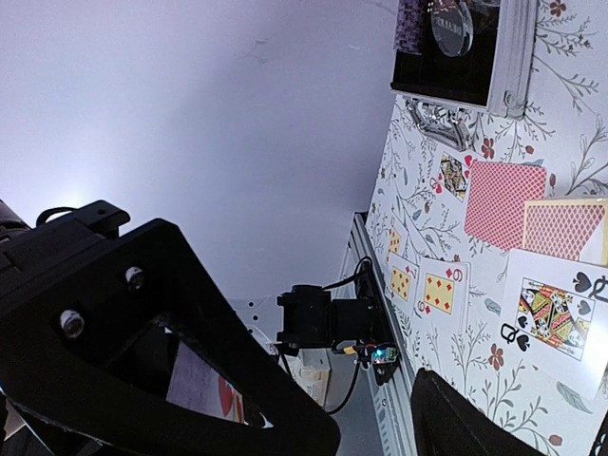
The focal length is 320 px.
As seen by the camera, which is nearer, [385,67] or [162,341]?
[162,341]

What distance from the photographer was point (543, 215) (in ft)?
0.490

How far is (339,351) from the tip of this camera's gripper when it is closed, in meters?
0.333

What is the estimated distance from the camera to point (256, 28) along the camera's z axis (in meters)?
0.412

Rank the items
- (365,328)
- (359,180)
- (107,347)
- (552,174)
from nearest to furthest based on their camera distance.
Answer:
(107,347)
(552,174)
(365,328)
(359,180)

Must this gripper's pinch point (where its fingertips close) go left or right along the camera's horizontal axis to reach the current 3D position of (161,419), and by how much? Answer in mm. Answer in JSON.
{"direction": "left", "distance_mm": 29}

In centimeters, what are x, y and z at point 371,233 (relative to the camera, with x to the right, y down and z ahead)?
(10.7, 1.1, 51.8)

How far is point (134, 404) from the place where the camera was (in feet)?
0.164

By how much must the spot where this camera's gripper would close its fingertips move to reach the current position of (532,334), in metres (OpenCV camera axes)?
(0.128, 0.010, 0.054)

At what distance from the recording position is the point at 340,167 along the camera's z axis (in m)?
0.567

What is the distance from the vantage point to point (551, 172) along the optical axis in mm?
162

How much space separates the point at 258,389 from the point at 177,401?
0.027m

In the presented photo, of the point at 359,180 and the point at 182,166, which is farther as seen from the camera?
the point at 359,180

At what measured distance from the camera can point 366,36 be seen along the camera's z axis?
433 millimetres

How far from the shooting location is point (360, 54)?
1.479 feet

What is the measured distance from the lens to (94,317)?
0.200 feet

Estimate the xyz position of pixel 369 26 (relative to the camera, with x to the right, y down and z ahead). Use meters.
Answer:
(0.096, -0.304, 0.423)

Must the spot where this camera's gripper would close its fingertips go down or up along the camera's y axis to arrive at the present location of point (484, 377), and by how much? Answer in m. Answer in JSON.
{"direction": "down", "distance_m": 0.067}

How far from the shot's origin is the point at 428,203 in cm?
33.3

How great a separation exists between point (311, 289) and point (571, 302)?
33.8cm

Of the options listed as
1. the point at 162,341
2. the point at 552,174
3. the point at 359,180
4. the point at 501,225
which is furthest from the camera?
the point at 359,180

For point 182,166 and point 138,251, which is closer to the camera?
point 138,251

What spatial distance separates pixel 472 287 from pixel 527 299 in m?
0.089

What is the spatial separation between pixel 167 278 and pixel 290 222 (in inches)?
21.51

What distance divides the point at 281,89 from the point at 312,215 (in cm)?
24.6

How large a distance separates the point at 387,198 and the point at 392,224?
0.147 feet

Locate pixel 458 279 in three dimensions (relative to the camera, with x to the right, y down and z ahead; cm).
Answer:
(13.7, 4.8, 26.6)
